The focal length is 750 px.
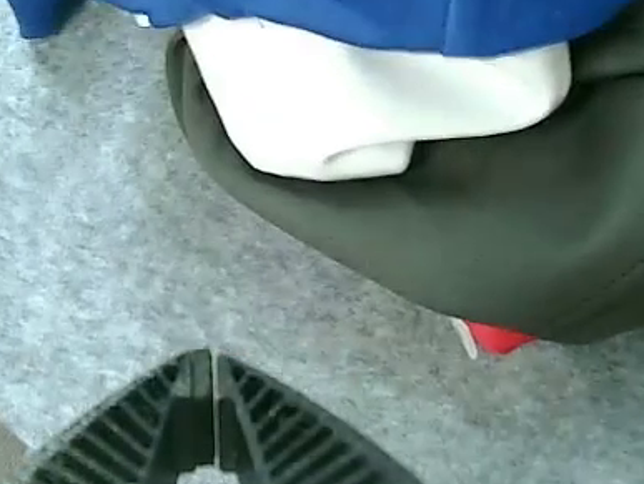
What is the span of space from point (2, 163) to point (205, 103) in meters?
0.127

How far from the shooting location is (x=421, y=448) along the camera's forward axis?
23.2cm

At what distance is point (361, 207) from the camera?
7.77 inches

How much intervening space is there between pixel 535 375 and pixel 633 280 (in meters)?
0.050

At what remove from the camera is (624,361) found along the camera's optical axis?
0.710ft

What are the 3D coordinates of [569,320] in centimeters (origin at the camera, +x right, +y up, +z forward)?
(6.0, -1.9, 18.9)

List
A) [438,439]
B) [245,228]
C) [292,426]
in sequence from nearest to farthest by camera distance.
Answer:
[292,426] < [438,439] < [245,228]

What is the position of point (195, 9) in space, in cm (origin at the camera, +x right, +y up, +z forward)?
(-3.1, 5.7, 18.3)

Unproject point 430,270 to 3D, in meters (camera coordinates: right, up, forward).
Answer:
(0.027, -0.007, 0.191)

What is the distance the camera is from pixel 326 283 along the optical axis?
24.5cm

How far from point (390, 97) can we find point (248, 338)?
0.105 meters

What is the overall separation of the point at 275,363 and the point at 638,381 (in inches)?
4.20

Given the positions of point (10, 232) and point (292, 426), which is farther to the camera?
point (10, 232)

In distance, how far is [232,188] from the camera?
0.210 metres

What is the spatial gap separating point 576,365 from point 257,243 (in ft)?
0.344

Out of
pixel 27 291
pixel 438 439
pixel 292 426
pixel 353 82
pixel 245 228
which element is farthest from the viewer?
pixel 27 291

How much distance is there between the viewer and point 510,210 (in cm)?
19.2

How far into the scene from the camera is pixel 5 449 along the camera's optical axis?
1102 mm

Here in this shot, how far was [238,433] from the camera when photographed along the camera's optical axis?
0.374ft

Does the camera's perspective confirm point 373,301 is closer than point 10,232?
Yes

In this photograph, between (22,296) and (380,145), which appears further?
(22,296)

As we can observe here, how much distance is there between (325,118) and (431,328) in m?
0.080

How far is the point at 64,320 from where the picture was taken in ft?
0.907
